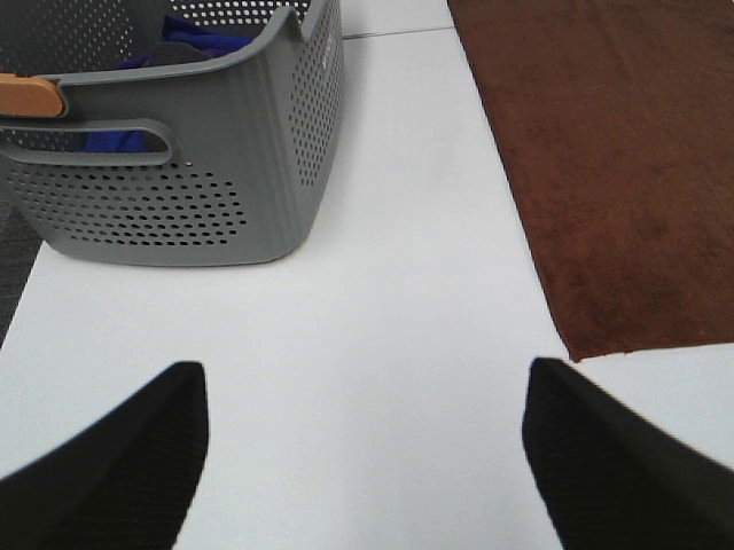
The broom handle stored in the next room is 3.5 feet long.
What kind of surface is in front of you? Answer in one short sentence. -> It is a plain, smooth white tabletop.
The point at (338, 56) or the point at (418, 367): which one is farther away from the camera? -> the point at (338, 56)
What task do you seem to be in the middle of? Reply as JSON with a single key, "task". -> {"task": "handling laundry"}
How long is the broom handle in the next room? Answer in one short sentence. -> The broom handle is 3.5 feet long.
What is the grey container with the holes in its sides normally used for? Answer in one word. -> Storage
